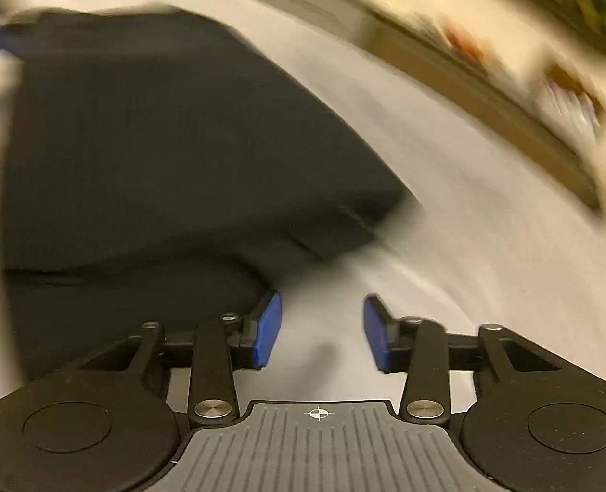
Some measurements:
Input: Give the depth of point x=554, y=0 relative to the camera. (in mm) Reply in plain English.
Output: Point x=554, y=0 lies at roughly 972 millimeters from the camera.
Input: If I'm looking through this camera, how far away is point x=404, y=44, in mm? Reply in plain English.
Output: From where the picture was taken, point x=404, y=44 is about 1201 millimeters away.
Input: Q: distance between point x=470, y=145 and point x=531, y=111, in mm? Reply in plain English.
Output: In the real scene, point x=470, y=145 and point x=531, y=111 are separated by 1028 millimeters, point to point.
Input: What's the distance between point x=554, y=0 and point x=414, y=225, in mm? Reply in plain English.
Output: The distance of point x=554, y=0 from point x=414, y=225 is about 1590 millimeters.
Input: Say the depth of point x=531, y=111. (in mm) Reply in plain English.
Output: Point x=531, y=111 has a depth from the camera of 1134 millimeters.
Input: How far from the camera would you say point x=414, y=225 is, in mm? Reply in plain English.
Output: Point x=414, y=225 lies at roughly 276 millimeters from the camera.
